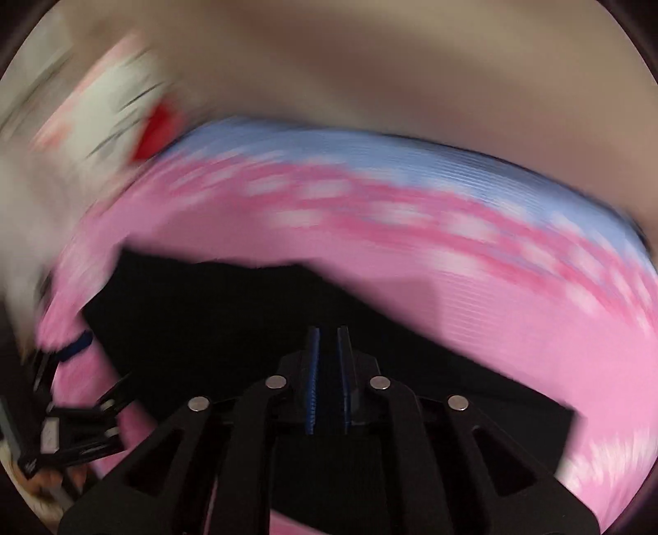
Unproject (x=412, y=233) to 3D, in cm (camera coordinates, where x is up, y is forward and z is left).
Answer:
(3.6, 26.6, -9.4)

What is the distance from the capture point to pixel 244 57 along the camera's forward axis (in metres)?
0.258

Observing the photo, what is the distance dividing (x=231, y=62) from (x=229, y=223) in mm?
260

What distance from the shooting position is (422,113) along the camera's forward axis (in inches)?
9.63

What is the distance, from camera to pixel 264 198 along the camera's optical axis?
326mm

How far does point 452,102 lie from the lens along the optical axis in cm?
19.6

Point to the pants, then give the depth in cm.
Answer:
[213,312], 24.4 cm

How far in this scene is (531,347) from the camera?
180mm

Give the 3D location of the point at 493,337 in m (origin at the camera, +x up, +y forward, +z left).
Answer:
(-0.068, 0.196, -0.158)

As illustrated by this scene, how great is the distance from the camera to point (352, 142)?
35.6 cm

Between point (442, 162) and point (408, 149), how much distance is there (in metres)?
0.053

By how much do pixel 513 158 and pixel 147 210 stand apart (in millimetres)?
585

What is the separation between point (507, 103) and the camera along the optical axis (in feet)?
0.510

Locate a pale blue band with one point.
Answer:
[370,157]

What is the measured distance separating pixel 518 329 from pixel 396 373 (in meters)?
0.136

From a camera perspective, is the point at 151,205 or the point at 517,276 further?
the point at 151,205

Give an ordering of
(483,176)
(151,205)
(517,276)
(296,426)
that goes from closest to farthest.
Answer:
(296,426) → (517,276) → (483,176) → (151,205)

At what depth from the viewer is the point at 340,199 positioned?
0.305 metres

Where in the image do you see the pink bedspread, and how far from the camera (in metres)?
[514, 329], 0.194 metres

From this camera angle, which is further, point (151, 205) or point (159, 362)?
point (151, 205)
